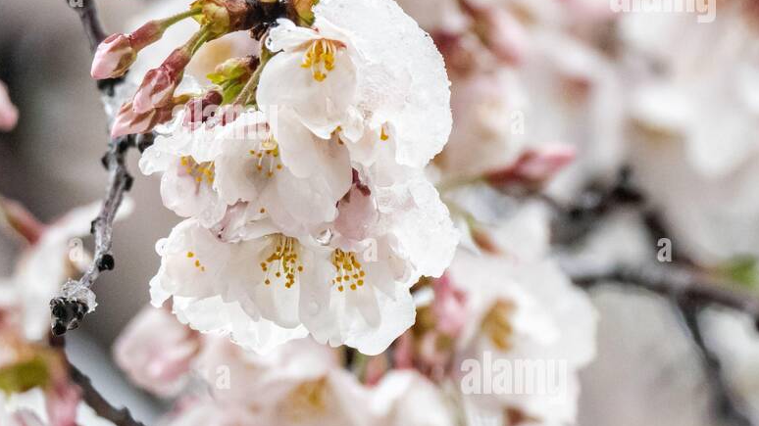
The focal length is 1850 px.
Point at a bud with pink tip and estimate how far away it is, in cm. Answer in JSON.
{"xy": [533, 166], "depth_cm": 44.1}
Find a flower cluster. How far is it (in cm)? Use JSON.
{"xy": [291, 145], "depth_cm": 30.7}
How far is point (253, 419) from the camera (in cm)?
42.6
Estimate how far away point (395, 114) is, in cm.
31.2
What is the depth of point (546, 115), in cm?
59.0
